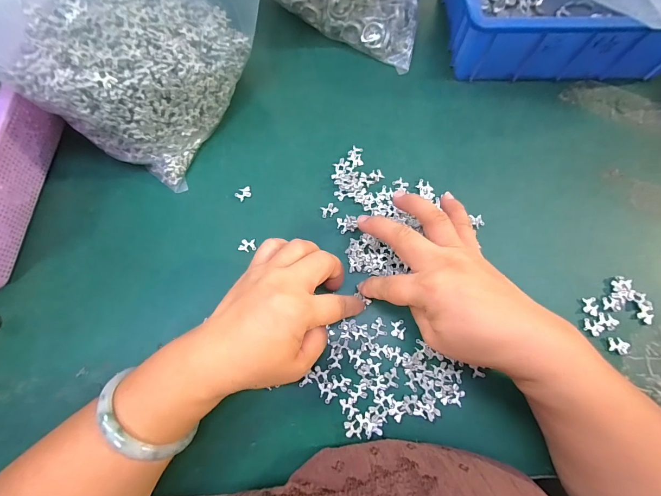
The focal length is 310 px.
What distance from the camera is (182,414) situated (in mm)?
196

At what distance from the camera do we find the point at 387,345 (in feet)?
0.86

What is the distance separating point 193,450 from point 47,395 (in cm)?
13.1

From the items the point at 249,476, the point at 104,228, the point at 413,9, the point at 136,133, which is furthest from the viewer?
the point at 413,9

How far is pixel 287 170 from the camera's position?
12.55 inches

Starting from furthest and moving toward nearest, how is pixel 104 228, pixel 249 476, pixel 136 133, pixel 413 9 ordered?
pixel 413 9 > pixel 104 228 > pixel 136 133 > pixel 249 476

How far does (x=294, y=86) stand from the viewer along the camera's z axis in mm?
353

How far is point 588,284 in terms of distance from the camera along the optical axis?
27.7cm

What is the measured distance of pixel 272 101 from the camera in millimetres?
346

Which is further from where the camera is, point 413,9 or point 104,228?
point 413,9

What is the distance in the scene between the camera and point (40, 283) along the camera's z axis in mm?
282

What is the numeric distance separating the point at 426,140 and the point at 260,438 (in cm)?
31.9

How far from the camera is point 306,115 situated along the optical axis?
0.34m

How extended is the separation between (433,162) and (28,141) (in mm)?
385

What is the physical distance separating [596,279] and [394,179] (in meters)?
0.20

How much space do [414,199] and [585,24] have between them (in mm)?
236

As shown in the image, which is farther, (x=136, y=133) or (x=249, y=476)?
(x=136, y=133)

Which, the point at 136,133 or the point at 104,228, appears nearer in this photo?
the point at 136,133

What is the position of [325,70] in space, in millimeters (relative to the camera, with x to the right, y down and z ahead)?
(-5, -207, 357)

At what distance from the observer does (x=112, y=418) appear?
188 millimetres

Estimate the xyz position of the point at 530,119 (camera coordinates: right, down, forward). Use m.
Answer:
(0.214, -0.138, 0.331)

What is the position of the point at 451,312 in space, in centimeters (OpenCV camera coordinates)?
(7.7, 4.1, 19.6)

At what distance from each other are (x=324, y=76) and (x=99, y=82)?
0.22m
